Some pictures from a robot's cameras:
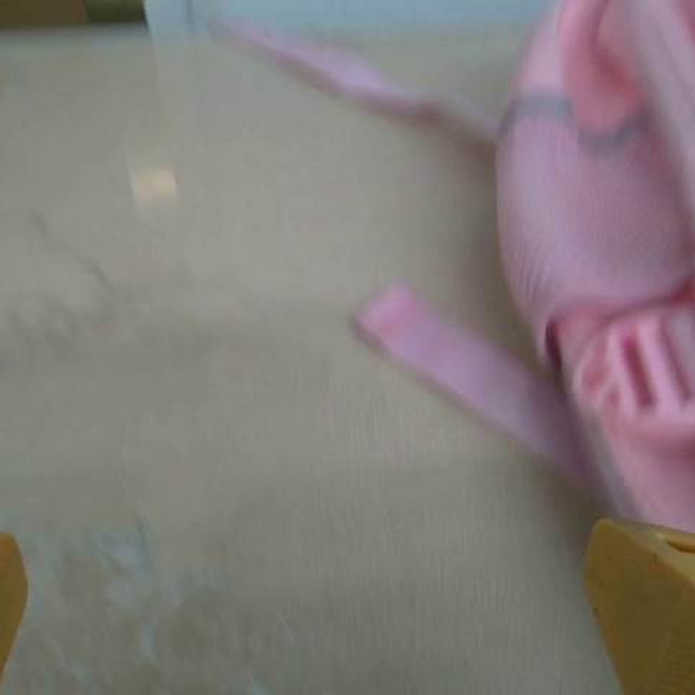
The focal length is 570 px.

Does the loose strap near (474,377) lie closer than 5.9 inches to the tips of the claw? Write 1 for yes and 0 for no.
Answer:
1
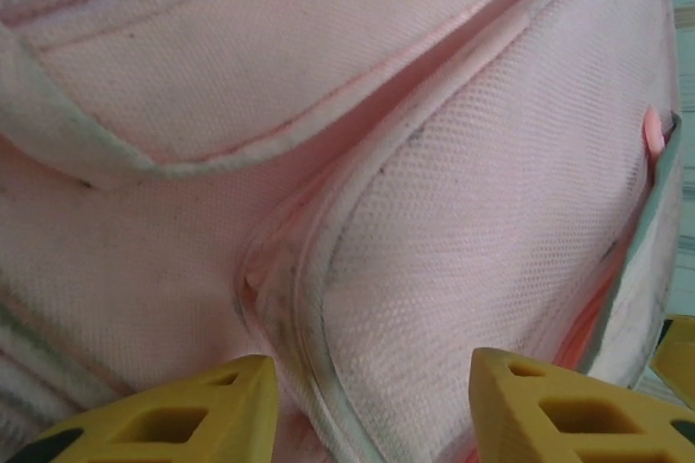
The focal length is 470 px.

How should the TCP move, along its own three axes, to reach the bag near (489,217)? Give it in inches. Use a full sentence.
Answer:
To bring the fingertips to the bag near (489,217), the gripper must move 1.2 inches right, 0.6 inches up and 1.4 inches forward.
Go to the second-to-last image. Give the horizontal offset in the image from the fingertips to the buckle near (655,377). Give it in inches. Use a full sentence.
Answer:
Measured sideways from the fingers, the position of the buckle near (655,377) is 3.4 inches right.
